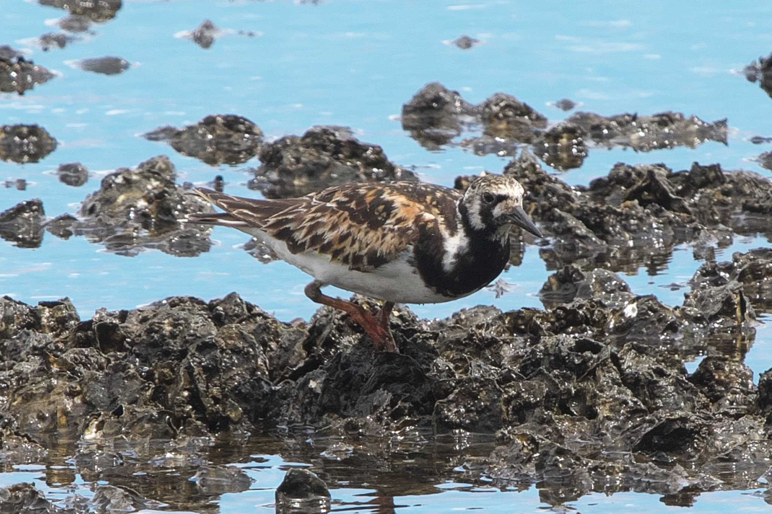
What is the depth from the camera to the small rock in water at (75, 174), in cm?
1584.4
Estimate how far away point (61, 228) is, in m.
14.109
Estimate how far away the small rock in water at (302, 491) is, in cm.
803.1
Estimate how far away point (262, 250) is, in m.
13.516
